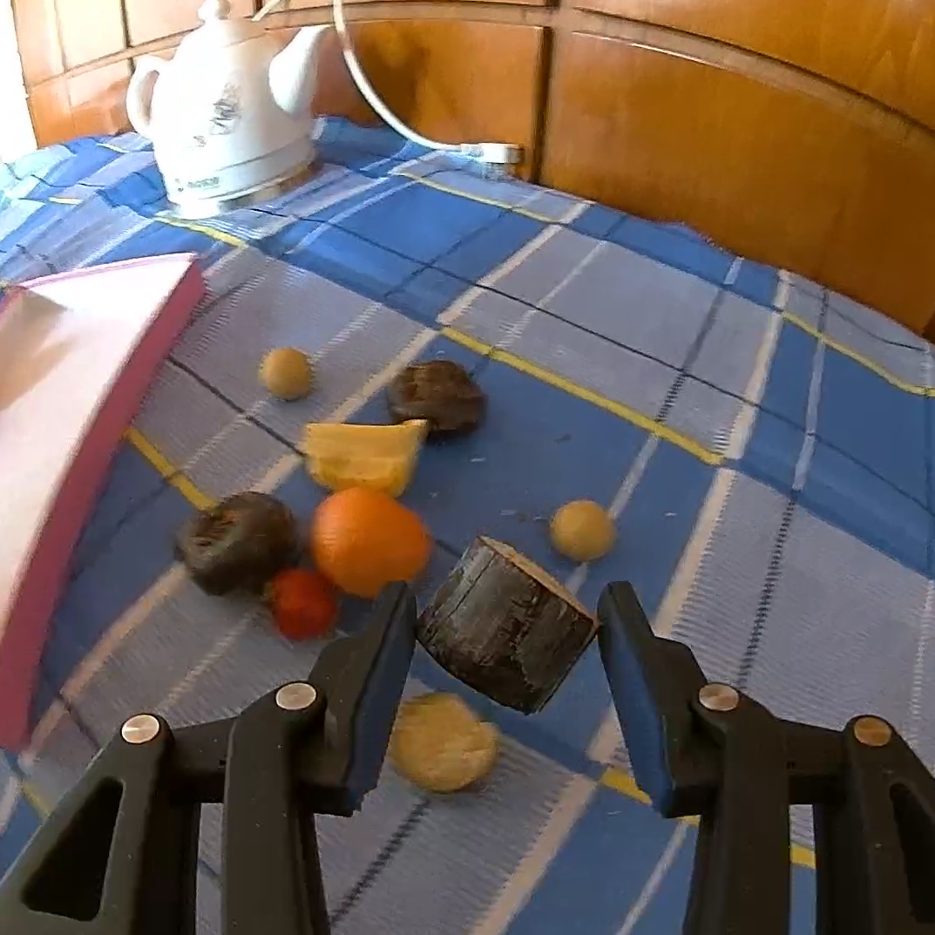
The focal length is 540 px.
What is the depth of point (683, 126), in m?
0.358
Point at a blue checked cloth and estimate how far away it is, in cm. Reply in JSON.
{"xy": [843, 517], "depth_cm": 23.1}
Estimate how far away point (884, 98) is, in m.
0.253
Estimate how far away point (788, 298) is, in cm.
34.5
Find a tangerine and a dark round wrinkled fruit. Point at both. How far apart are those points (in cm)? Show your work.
Tangerine: pixel (369, 540), depth ≈ 17.4 cm
Dark round wrinkled fruit: pixel (437, 390), depth ≈ 23.6 cm
Difference in the image plane ≈ 5.9 cm
Depth difference = 23.6 − 17.4 = 6.2 cm
Distance = √(difference in the image plane² + depth difference²) = √(5.9² + 6.2²) = 8.6 cm
